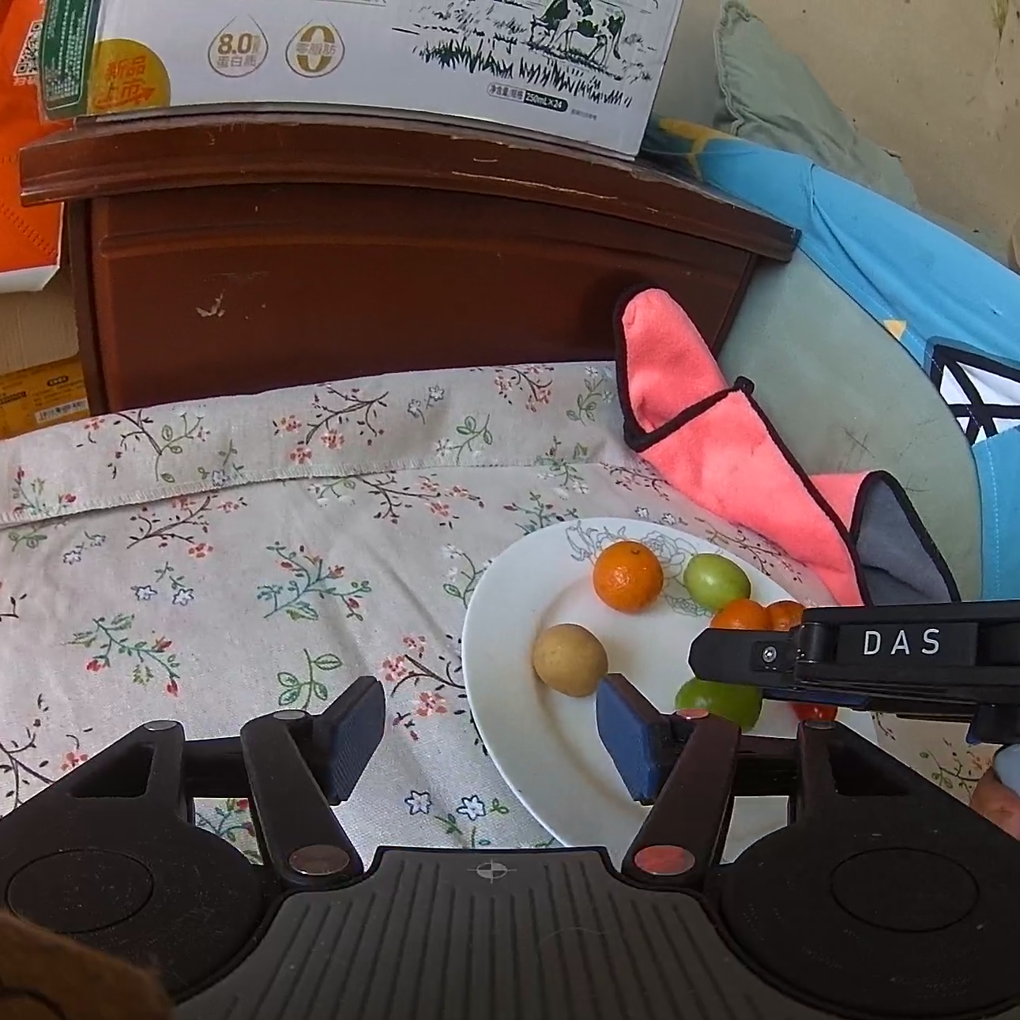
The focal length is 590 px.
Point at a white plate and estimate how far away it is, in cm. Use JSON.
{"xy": [543, 743], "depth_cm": 20.0}
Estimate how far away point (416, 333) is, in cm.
31.9
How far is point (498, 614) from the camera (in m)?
0.239
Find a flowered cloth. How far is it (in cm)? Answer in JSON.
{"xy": [209, 565], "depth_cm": 23.9}
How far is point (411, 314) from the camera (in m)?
0.308
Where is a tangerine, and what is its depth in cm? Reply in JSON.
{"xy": [626, 568], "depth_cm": 25.8}
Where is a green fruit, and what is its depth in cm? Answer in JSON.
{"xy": [714, 579], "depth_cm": 27.3}
